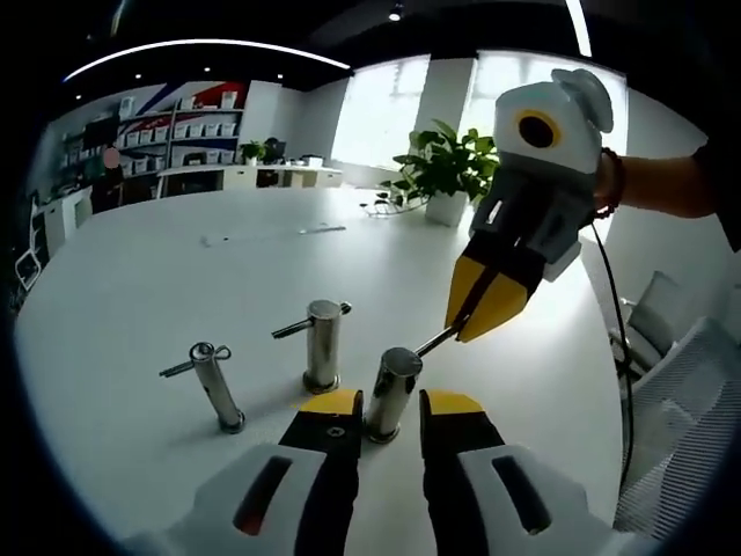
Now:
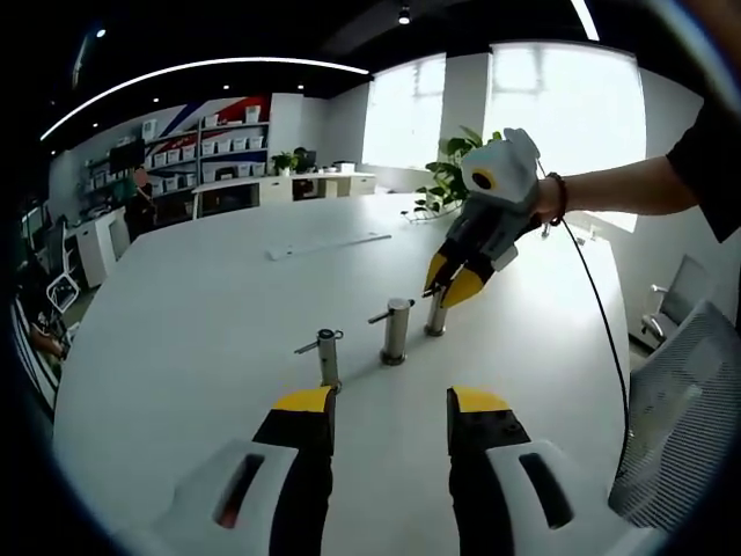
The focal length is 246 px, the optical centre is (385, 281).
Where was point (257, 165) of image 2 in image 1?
[226, 152]
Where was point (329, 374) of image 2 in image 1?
[223, 407]
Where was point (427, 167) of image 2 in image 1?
[395, 159]
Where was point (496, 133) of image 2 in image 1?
[472, 130]
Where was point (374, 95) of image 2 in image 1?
[352, 91]
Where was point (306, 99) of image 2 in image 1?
[283, 89]
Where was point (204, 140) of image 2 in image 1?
[177, 123]
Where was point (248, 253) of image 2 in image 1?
[184, 238]
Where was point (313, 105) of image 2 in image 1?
[289, 97]
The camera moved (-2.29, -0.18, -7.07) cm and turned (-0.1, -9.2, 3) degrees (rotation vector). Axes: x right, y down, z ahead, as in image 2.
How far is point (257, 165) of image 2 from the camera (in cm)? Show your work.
Match in image 1: (226, 152)
Lens distortion: too large to triangulate
Depth by eye ≈ 409.6 cm
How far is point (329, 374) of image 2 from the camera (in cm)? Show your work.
Match in image 1: (223, 407)
Lens distortion: too large to triangulate
Depth by eye ≈ 18.1 cm
